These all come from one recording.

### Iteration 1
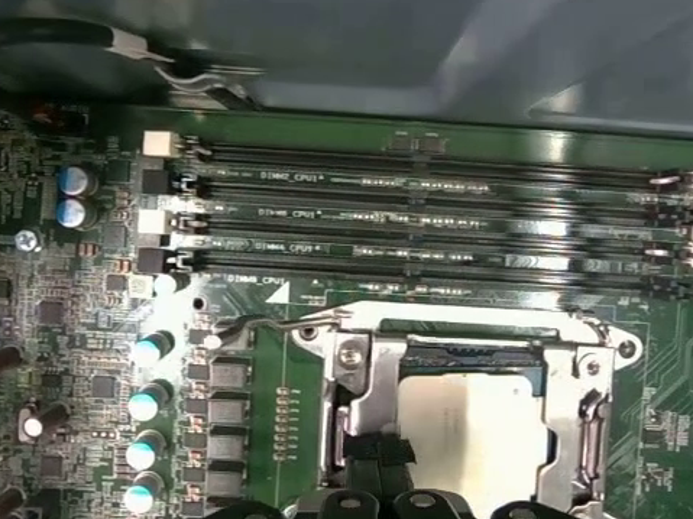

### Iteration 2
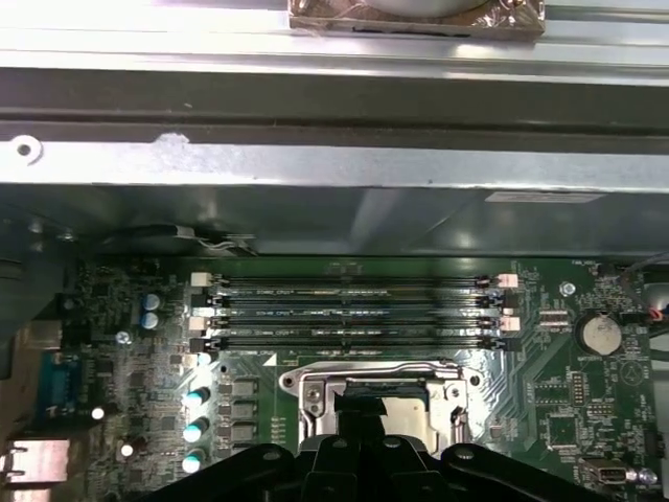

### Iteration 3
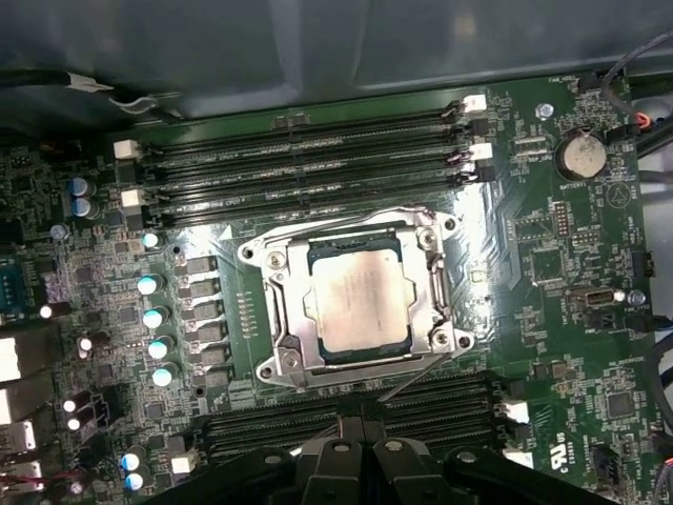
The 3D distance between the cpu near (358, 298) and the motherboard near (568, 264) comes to 4.2 inches.
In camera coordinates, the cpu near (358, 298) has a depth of 7.4 inches.
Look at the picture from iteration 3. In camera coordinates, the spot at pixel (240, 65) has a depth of 6.1 inches.
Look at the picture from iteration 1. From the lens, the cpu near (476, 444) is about 6.5 inches away.
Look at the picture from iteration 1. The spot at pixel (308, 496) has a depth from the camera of 4.8 inches.
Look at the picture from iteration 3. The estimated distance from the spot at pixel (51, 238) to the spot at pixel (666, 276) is 12.2 inches.
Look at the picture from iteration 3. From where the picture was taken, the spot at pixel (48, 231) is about 7.4 inches away.
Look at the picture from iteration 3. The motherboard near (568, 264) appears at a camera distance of 8.0 inches.
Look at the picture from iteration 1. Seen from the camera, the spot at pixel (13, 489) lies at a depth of 6.6 inches.
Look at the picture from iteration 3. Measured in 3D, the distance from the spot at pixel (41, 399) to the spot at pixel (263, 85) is 6.6 inches.
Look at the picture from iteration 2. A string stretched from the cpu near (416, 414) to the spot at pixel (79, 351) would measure 6.7 inches.
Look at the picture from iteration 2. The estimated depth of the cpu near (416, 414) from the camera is 8.0 inches.
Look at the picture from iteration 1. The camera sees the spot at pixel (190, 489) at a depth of 6.7 inches.
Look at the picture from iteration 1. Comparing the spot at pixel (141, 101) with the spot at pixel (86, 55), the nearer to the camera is the spot at pixel (86, 55).
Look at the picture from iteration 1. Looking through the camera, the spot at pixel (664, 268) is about 6.5 inches away.
